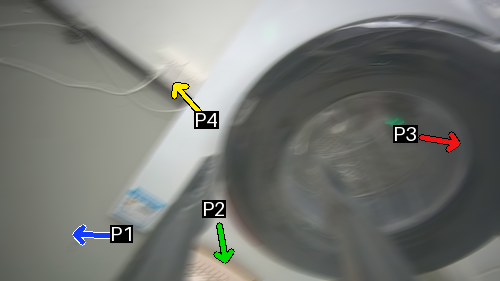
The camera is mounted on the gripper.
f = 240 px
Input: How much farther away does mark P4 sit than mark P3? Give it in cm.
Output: 74.9
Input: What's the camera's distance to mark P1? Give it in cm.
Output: 51.9
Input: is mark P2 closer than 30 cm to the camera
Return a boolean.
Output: false
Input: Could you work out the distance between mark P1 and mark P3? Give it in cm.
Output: 73.7
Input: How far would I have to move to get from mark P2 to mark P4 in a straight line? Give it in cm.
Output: 80.5
